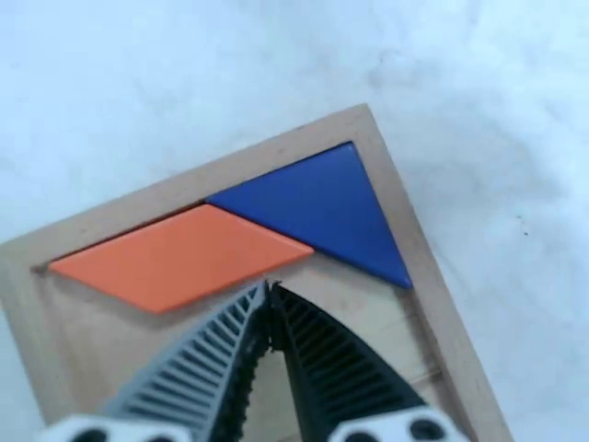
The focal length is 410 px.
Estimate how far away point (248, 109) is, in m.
0.135
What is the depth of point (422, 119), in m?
0.139
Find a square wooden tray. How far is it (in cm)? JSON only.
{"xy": [433, 304], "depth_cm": 12.7}
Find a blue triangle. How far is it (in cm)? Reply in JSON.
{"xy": [322, 207], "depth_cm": 12.4}
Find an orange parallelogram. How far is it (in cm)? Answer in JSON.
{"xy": [179, 256], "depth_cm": 11.8}
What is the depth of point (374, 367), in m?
0.092
